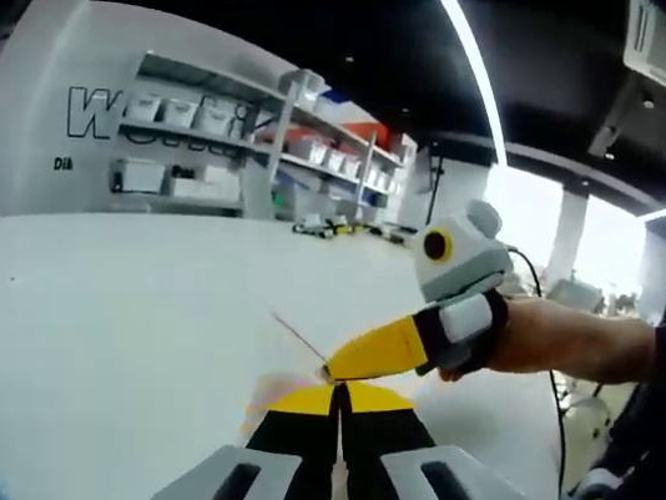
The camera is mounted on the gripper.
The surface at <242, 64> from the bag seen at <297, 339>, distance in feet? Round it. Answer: 10
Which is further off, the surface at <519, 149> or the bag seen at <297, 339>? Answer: surface at <519, 149>
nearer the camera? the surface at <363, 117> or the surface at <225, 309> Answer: surface at <225, 309>
